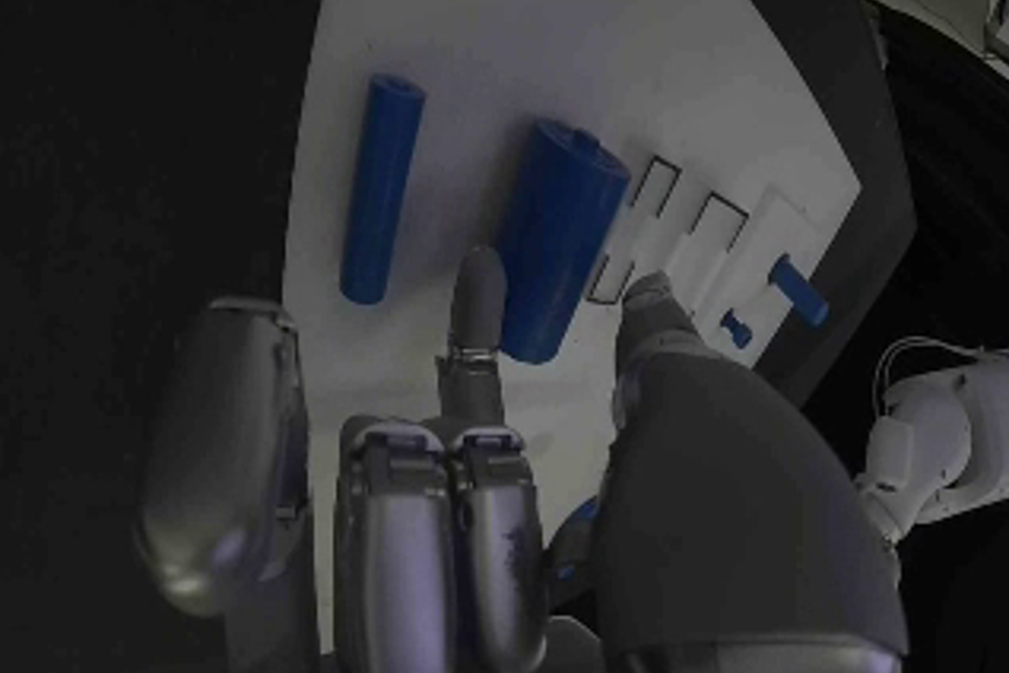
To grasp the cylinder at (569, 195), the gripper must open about 3.0 cm.
